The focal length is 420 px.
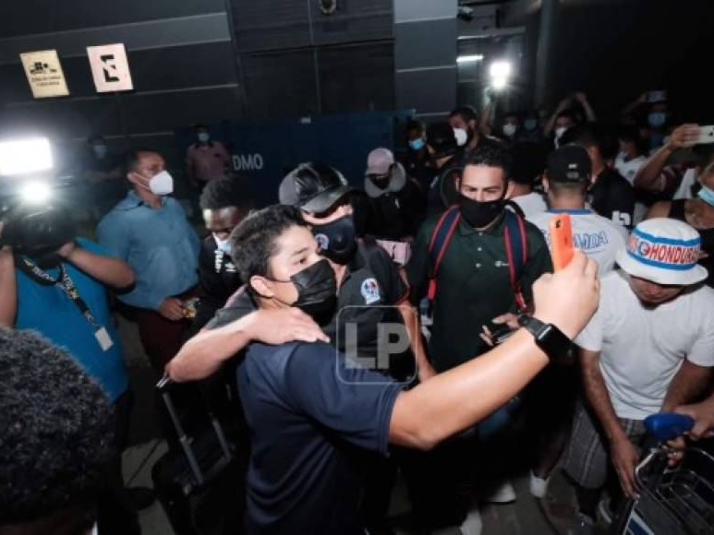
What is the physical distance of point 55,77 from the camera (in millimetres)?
11953

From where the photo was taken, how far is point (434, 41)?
1021 cm

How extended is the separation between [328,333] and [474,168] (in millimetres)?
1620

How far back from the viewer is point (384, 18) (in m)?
10.2

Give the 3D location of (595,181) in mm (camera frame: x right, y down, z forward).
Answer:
(2324, -842, 4127)

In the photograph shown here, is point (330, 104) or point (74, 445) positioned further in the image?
point (330, 104)

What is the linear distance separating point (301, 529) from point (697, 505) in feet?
5.61

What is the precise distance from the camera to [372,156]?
198 inches

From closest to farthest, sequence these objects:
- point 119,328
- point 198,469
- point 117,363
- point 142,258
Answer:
1. point 198,469
2. point 117,363
3. point 142,258
4. point 119,328

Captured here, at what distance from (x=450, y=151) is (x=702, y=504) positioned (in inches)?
168

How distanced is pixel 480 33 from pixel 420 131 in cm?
1784

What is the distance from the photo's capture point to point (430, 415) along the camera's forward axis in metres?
1.11

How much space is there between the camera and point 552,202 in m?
3.17

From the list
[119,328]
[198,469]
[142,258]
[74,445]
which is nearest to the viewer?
[74,445]

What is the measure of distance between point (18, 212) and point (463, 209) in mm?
2563

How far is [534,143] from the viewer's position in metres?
5.30

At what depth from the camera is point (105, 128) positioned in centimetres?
1226

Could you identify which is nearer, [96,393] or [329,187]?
[96,393]

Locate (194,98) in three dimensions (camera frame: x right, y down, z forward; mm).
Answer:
(-4485, -4675, 11668)

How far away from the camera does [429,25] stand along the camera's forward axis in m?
10.1

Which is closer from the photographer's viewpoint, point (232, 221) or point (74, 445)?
point (74, 445)

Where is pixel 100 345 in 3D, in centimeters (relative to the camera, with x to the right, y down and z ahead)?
(-153, 47, 252)

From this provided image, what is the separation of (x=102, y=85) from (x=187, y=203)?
3.51m
